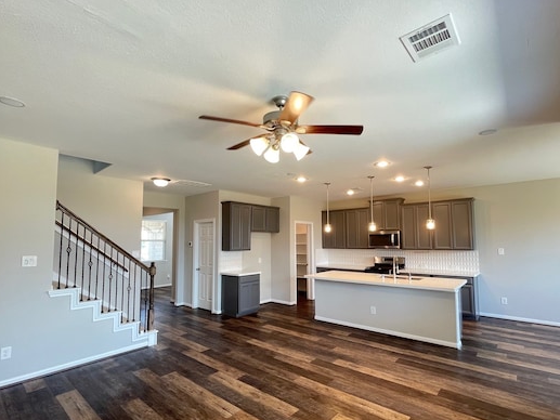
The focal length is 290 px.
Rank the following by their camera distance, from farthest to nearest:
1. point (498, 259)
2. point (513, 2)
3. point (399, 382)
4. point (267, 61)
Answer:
point (498, 259), point (399, 382), point (267, 61), point (513, 2)

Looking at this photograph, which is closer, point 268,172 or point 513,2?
point 513,2

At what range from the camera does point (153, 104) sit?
2490 millimetres

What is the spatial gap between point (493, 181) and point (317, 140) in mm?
4321

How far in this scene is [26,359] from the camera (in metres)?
3.31

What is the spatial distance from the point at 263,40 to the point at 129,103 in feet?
4.58

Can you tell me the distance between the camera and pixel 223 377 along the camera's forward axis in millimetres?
3288

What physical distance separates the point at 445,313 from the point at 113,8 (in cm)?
497

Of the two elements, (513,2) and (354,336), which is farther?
(354,336)

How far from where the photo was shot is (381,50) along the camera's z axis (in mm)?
1792

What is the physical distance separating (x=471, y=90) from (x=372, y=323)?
3936 mm

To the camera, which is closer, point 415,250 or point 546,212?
point 546,212

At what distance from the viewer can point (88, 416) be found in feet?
8.48

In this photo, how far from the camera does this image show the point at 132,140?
3.35 m

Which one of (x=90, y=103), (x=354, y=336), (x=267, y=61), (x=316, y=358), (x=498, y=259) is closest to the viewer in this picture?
(x=267, y=61)

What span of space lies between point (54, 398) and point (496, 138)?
5439mm

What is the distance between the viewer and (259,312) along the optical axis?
20.8 feet

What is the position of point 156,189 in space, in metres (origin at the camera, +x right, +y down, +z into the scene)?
(-2.71, -0.42, 6.48)

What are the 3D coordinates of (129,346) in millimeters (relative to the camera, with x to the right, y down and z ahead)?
(-2170, 1987, 4151)

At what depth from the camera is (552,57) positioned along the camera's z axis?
1882mm

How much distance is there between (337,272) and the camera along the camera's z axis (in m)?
6.24

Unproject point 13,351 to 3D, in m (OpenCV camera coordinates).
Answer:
(-2.99, 1.60, 3.24)

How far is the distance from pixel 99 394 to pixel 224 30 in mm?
3548
